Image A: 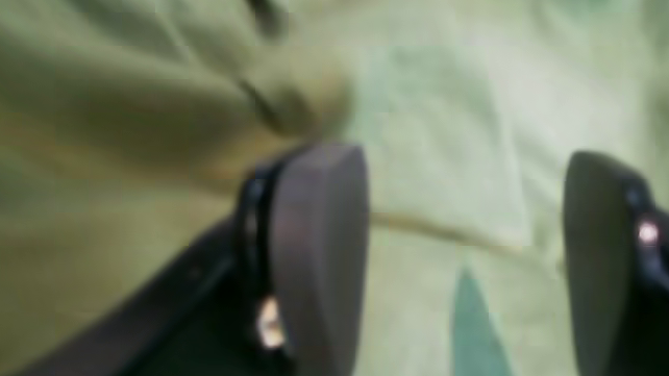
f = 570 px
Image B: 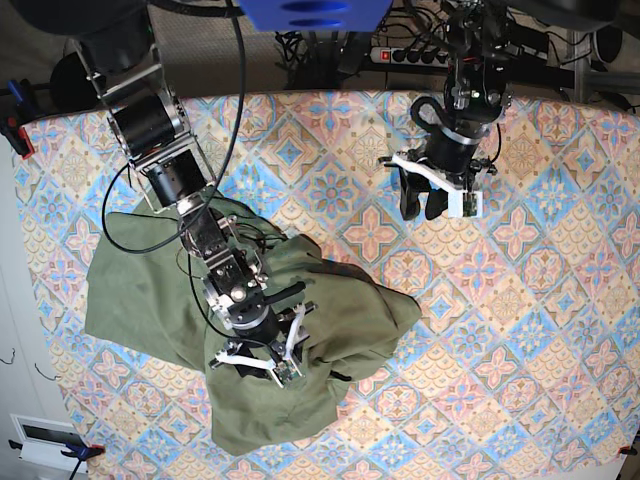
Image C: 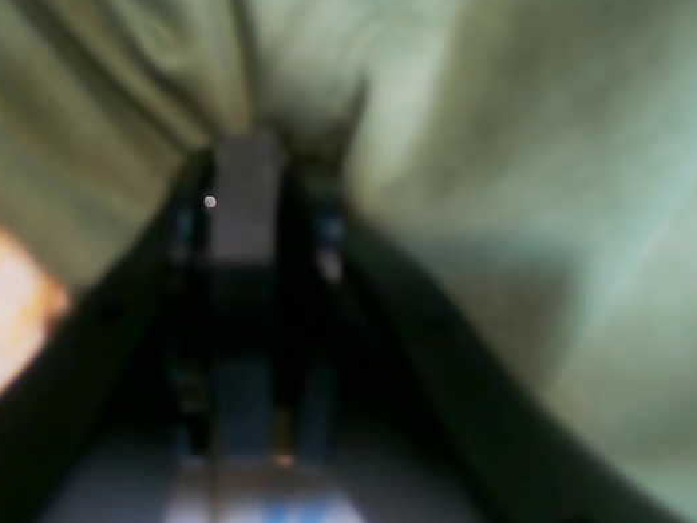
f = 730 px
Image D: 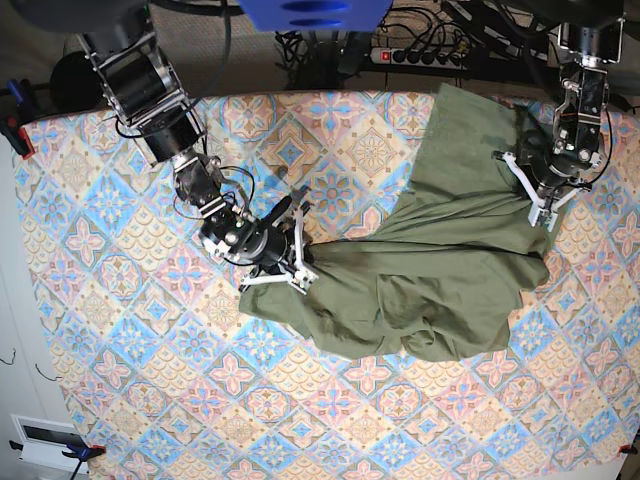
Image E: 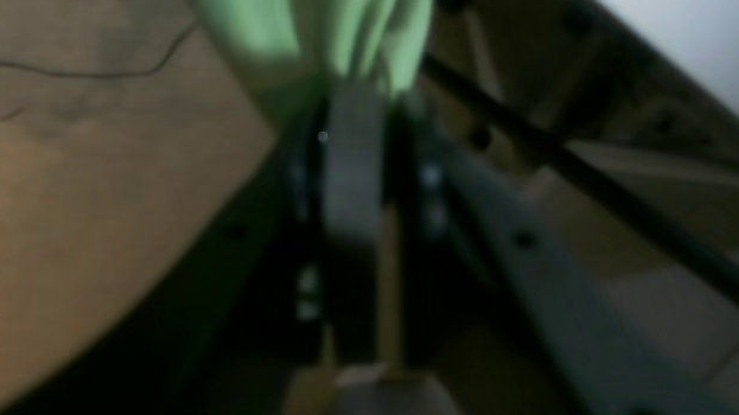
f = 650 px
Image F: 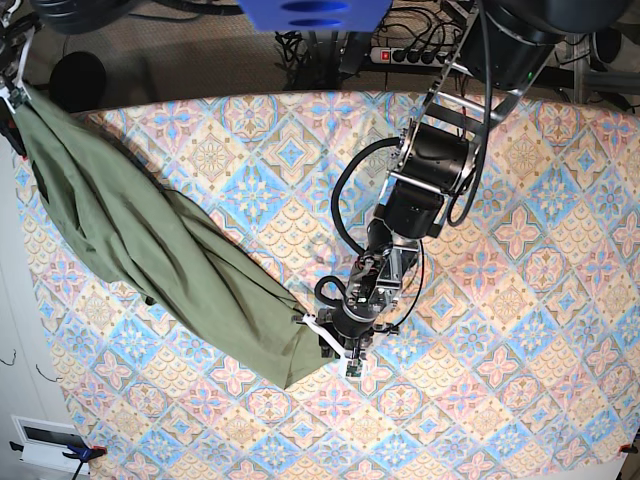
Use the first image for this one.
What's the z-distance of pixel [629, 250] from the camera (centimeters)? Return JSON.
{"estimate_cm": 7.7}
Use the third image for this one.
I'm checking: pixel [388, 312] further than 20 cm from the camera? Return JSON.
{"estimate": false}
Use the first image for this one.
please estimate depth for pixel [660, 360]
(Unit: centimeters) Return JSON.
{"estimate_cm": 7.2}
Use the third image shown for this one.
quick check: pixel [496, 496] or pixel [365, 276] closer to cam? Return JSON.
{"estimate": "pixel [496, 496]"}
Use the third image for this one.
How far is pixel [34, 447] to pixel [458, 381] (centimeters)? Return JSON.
{"estimate_cm": 4.1}
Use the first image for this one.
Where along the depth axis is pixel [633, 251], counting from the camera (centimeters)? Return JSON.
{"estimate_cm": 7.5}
